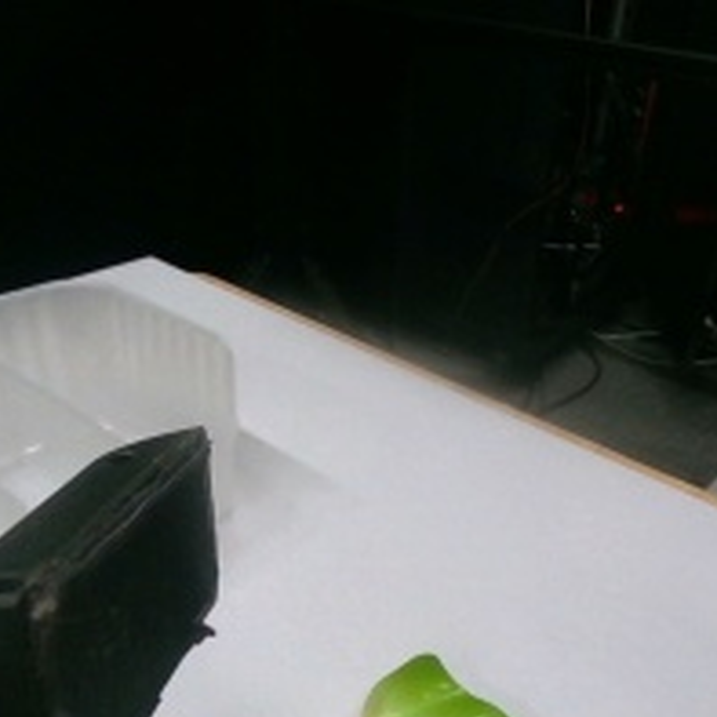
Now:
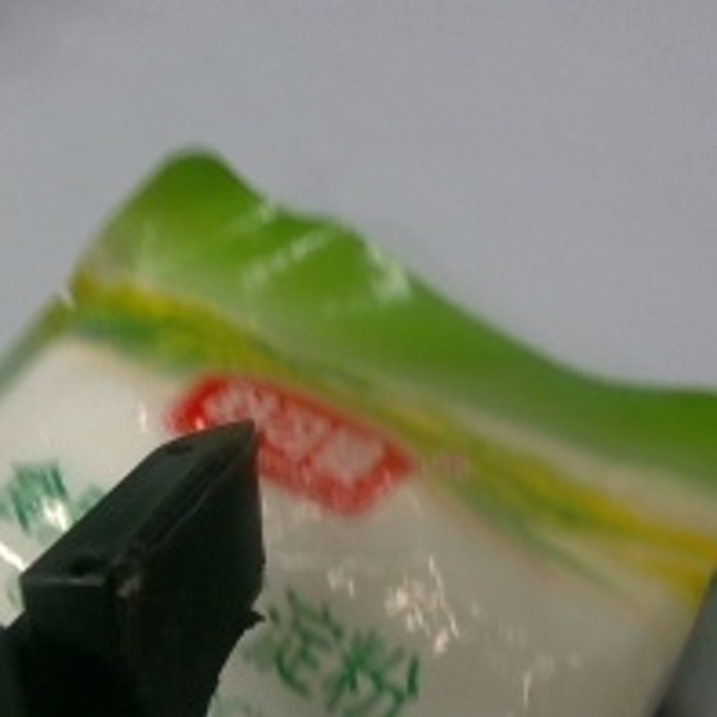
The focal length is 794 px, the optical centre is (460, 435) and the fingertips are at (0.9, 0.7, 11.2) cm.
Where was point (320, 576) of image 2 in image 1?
out of view
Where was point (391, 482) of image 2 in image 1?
out of view
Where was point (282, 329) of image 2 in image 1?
out of view
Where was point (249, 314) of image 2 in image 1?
out of view
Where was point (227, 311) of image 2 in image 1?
out of view
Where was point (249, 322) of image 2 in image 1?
out of view
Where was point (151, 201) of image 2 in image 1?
[399, 678]
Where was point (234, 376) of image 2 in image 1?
out of view
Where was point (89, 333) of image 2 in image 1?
out of view
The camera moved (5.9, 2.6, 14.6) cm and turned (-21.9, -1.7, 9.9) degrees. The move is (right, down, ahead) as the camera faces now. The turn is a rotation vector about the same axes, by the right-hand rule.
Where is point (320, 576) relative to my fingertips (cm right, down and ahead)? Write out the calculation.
Match in image 1: out of view, so can't triangulate
Depth ≈ 11.0 cm
Right of the camera = (x − centre x) × depth ÷ focal length = (320 − 460) × 11.0 ÷ 794 = -1.9 cm
Down from the camera = (y − centre y) × depth ÷ focal length = (576 − 435) × 11.0 ÷ 794 = 2.0 cm
From the fingertips = (right, down, depth) − fingertips = (-1.9, 2.0, 11.0) − (0.9, 0.7, 11.2) = (-2.8, 1.3, -0.2) cm
Between the fingers? maybe
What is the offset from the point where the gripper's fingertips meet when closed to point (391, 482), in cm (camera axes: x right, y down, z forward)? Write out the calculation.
Match in image 1: out of view, so can't triangulate
Depth ≈ 11.9 cm
Right of the camera = (x − centre x) × depth ÷ focal length = (391 − 460) × 11.9 ÷ 794 = -1.0 cm
Down from the camera = (y − centre y) × depth ÷ focal length = (482 − 435) × 11.9 ÷ 794 = 0.7 cm
From the fingertips = (right, down, depth) − fingertips = (-1.0, 0.7, 11.9) − (0.9, 0.7, 11.2) = (-1.9, 0.0, 0.7) cm
Between the fingers? maybe
